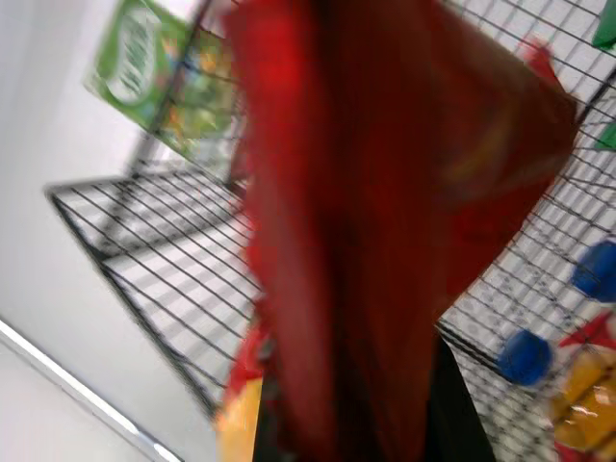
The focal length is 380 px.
pixel column 284, row 155 z-depth	6 centimeters
estimated depth of pixel column 449, row 383	7 centimeters
pixel column 462, row 433 depth	6 centimeters
